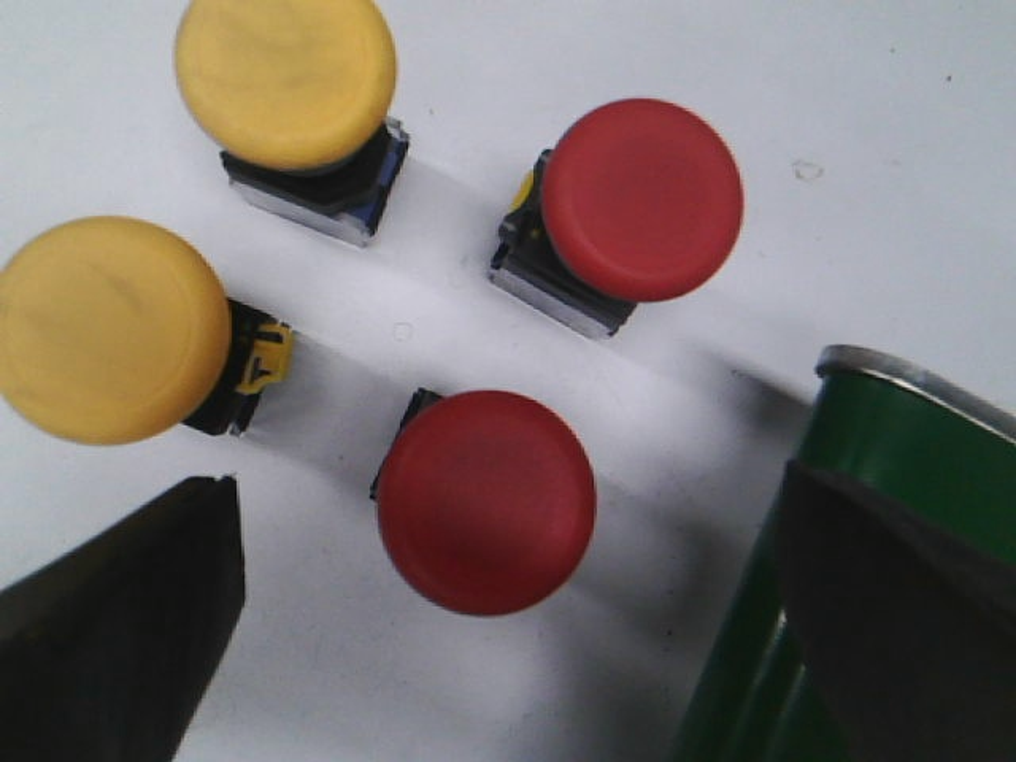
If objects in the photo were listed from top to bottom, which of the domed red button seen at column 484, row 484 or the yellow button seen at column 115, row 313 would come later?
Answer: The domed red button.
Suppose the picture is spun 180°: on which side of the domed red button seen at column 484, row 484 does the yellow button seen at column 115, row 313 land, right or left?
Answer: Right.
If the arm picks up the domed red button seen at column 484, row 484 and sets it down on the yellow button seen at column 115, row 313, is its sideways motion in the image leftward?
Answer: Yes.
